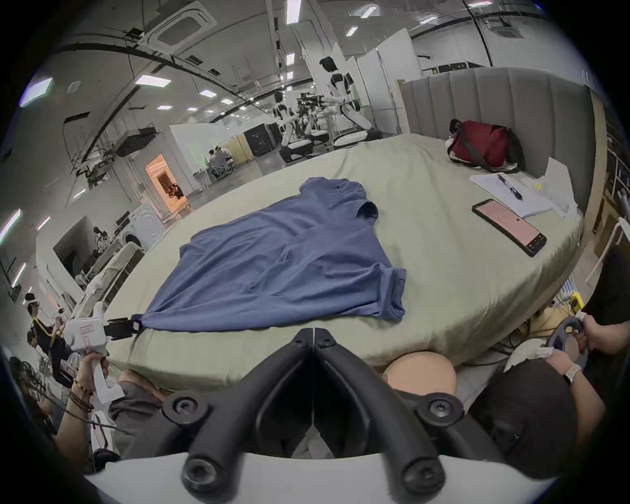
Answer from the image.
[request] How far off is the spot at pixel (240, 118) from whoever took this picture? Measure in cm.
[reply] 604.5 cm, roughly.
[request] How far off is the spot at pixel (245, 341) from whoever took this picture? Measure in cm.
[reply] 23.8 cm, roughly.
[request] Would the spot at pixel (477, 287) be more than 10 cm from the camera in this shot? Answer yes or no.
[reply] Yes
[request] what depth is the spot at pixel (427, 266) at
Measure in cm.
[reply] The depth is 23.7 cm.
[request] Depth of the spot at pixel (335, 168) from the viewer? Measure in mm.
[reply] That's 719 mm.
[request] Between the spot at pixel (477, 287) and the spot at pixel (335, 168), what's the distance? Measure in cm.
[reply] That's roughly 68.0 cm.
